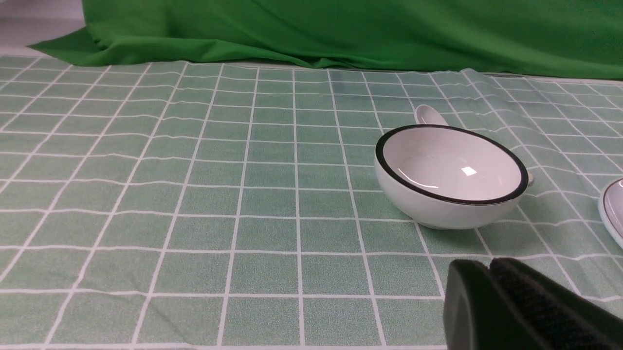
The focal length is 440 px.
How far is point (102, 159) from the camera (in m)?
0.40
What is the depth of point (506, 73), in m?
0.64
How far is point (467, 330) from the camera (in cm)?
9.8
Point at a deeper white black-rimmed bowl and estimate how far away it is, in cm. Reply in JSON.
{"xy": [450, 177], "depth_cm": 37.2}
